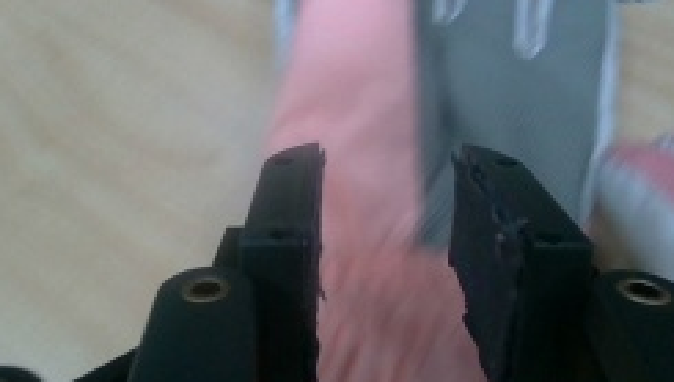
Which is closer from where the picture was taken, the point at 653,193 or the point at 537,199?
the point at 537,199

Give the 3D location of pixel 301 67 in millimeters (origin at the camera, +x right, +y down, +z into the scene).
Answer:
(-9, -32, 155)

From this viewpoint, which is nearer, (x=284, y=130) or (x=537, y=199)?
(x=537, y=199)

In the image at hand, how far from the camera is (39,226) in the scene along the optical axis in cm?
18.9

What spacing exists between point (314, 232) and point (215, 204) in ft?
0.380

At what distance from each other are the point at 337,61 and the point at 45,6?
152mm

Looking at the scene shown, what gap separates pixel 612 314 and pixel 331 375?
4.8 centimetres

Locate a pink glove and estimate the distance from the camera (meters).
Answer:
(375, 116), 0.144 meters

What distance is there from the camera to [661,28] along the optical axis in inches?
8.48

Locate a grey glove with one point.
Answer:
(529, 59)

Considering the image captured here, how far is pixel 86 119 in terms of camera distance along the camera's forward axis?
8.25 inches

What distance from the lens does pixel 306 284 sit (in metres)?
0.075

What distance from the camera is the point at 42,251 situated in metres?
0.185

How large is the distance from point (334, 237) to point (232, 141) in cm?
9.1

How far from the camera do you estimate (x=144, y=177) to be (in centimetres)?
19.6

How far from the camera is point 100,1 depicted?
0.781ft

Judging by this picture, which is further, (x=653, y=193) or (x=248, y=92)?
(x=248, y=92)

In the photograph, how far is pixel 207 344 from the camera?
0.061 m

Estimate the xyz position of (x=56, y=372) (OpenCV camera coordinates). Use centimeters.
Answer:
(-7.8, 5.0, 16.6)
